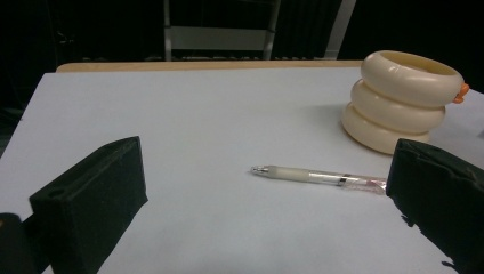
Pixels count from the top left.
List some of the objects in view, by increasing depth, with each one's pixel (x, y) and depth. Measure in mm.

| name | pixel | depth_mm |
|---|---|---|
| clear mechanical pencil | [377, 185] | 236 |
| cream ribbed cup | [397, 95] | 252 |
| small orange object | [465, 89] | 253 |

